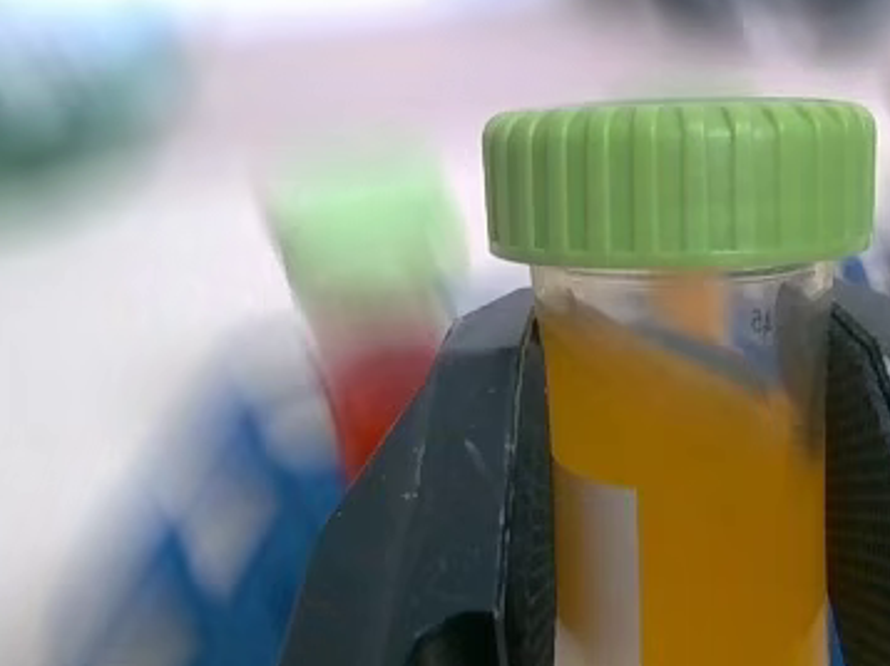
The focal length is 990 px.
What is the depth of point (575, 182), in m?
0.074
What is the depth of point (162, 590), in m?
0.204
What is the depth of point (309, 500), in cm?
22.2
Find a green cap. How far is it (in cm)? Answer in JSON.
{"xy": [702, 182], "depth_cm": 7.0}
